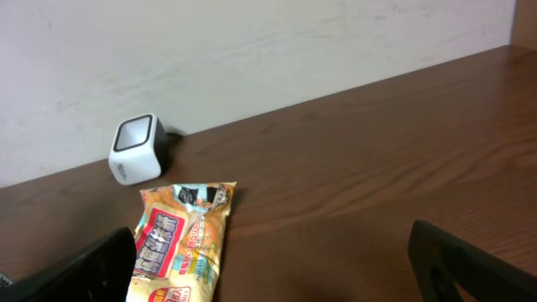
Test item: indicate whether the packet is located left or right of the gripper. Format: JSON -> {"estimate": "left"}
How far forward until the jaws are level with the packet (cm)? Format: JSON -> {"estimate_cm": 17.2}
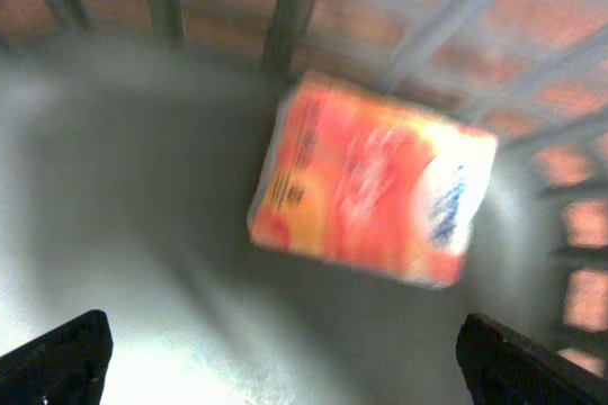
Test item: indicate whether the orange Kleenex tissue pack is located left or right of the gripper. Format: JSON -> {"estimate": "right"}
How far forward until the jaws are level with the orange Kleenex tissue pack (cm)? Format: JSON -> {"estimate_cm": 3.8}
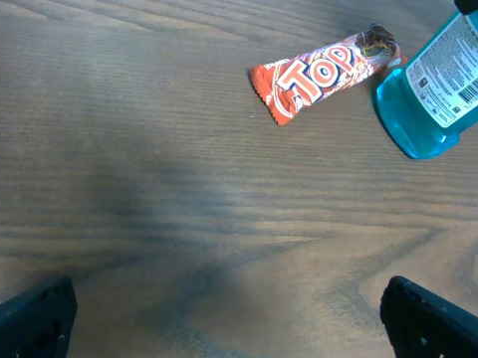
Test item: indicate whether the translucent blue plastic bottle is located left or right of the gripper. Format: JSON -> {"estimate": "right"}
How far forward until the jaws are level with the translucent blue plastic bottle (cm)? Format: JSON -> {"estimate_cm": 14.8}
